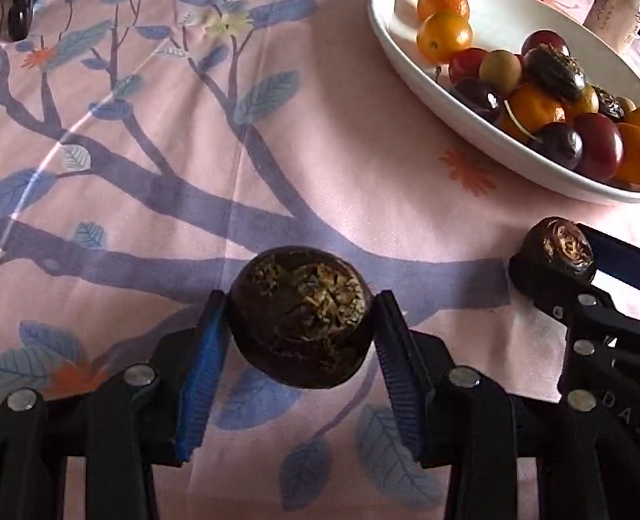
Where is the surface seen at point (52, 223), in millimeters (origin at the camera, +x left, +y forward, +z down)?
(115, 149, -12)

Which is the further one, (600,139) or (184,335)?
(600,139)

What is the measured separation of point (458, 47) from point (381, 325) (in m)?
0.188

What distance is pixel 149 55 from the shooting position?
0.211 meters

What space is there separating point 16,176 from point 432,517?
0.231 meters

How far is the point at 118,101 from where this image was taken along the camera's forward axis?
189 millimetres

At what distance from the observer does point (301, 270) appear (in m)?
0.111

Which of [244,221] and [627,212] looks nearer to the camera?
[244,221]

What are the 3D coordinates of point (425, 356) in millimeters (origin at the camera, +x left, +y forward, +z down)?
(-25, 92, 23)

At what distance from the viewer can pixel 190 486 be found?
112mm

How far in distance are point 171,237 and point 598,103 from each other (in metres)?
0.275

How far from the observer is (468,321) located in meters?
0.157

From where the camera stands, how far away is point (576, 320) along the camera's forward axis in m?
0.120

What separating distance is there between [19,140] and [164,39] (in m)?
0.114

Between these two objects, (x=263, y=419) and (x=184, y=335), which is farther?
(x=263, y=419)

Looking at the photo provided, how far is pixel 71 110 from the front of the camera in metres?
0.182

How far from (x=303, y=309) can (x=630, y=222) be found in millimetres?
221

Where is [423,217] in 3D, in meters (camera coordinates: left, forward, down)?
(-0.046, 0.177, -0.018)

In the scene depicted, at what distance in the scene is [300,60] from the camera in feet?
0.700

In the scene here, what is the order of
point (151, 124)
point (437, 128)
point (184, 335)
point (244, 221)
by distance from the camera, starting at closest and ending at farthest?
point (184, 335) → point (244, 221) → point (151, 124) → point (437, 128)

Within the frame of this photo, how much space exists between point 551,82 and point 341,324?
0.567 feet

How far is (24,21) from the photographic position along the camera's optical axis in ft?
0.680

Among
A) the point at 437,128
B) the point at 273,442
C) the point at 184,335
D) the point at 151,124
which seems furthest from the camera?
the point at 437,128
